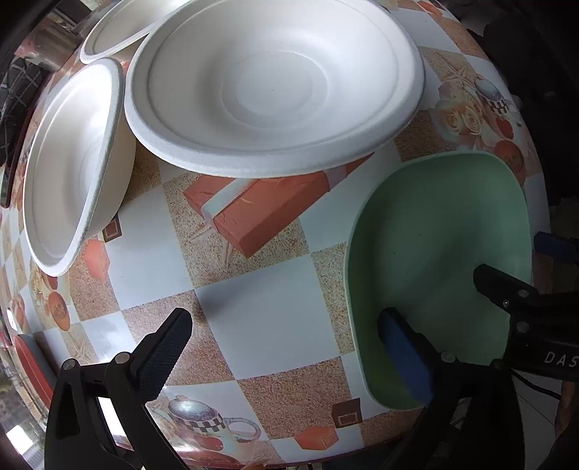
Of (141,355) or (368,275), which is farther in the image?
(368,275)

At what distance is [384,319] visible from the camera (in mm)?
91

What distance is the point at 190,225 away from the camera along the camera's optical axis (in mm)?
101

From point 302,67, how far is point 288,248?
98 mm

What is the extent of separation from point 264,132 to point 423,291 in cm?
11.2

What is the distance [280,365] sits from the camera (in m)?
0.104

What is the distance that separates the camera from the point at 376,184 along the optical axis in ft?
0.297

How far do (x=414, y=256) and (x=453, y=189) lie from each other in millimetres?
44

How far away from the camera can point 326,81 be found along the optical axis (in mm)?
90

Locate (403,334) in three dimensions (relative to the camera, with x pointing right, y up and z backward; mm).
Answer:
(48, -35, -75)

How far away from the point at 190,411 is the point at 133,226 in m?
0.125

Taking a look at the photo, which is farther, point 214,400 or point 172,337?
point 214,400

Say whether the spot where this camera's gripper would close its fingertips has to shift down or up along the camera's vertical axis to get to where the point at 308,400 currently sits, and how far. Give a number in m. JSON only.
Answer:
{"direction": "down", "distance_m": 0.054}

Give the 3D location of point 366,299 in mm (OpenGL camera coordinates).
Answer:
(38, -25, -97)

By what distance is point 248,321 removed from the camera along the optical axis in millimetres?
103

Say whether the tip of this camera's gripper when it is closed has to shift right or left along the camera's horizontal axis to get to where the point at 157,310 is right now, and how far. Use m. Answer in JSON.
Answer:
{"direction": "left", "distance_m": 0.070}

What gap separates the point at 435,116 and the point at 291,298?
131 millimetres

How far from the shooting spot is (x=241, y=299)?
4.03 inches

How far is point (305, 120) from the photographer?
9.2 centimetres

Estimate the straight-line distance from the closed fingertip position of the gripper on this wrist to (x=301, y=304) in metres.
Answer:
0.032

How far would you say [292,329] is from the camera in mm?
102

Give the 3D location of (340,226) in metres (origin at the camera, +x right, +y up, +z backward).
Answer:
(0.025, 0.009, -0.098)

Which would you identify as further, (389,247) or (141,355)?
(389,247)

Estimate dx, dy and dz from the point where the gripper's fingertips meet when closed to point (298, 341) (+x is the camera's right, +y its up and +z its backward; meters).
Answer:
(0.007, -0.012, 0.028)

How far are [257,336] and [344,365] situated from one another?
0.160 feet
